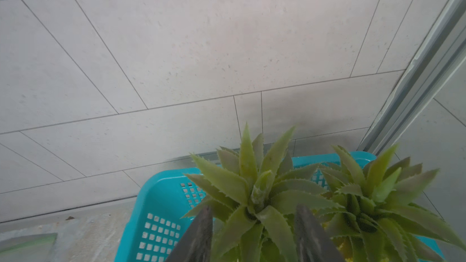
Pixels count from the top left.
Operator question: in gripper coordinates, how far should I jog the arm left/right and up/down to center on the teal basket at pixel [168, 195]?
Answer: Left: 13.1 cm / down: 15.7 cm
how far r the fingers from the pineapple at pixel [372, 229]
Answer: 12.2 cm
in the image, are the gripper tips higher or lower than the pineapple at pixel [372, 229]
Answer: Higher
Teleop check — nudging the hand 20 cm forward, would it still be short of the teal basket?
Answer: No
